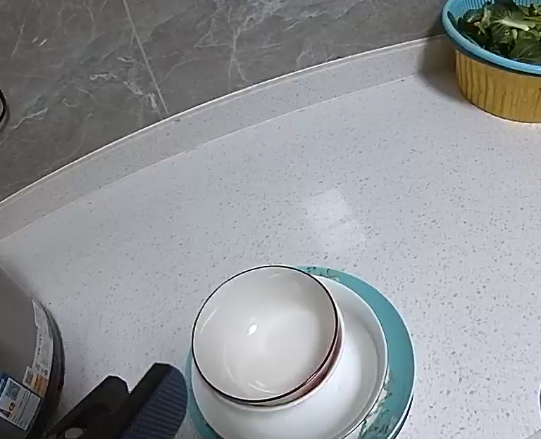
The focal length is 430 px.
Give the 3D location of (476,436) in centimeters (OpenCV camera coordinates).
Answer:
(19.2, 21.3, 34.7)

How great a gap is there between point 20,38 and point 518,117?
2.734ft

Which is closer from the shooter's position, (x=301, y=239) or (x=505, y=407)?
(x=505, y=407)

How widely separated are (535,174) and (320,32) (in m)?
0.431

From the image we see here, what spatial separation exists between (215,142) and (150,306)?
33.0 cm

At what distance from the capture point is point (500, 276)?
17.99 inches

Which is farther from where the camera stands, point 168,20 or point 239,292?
point 168,20

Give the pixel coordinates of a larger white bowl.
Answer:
(354, 384)

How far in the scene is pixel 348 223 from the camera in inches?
22.38

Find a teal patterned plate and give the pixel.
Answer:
(396, 391)

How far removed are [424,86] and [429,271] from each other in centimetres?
42.3

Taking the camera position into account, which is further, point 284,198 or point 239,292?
point 284,198

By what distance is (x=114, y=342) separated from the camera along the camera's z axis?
21.03 inches

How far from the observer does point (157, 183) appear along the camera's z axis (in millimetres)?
732

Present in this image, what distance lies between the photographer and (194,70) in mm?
698

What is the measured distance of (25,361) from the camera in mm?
448

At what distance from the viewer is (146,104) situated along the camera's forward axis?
71.7 cm

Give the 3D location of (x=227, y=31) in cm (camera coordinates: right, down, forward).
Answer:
(-8.1, -30.7, 66.4)

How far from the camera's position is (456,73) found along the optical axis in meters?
0.711
